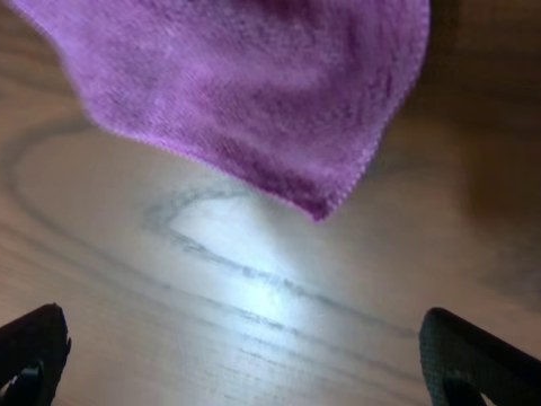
Starting from the current fingertip position, how should the arm move in the gripper frame to reach the cloth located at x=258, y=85?
0.6 centimetres to the right; 5.6 centimetres up; 5.5 centimetres forward
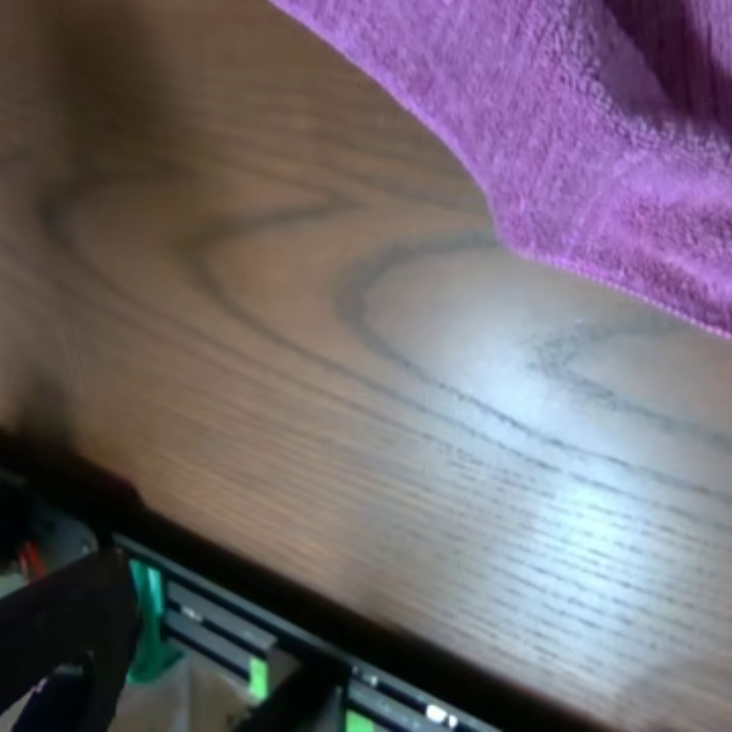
Starting from the current fingertip position, how should the arm move in the gripper frame to reach the cloth located at x=678, y=133?
6.2 centimetres to the right; 5.4 centimetres up; 11.9 centimetres forward
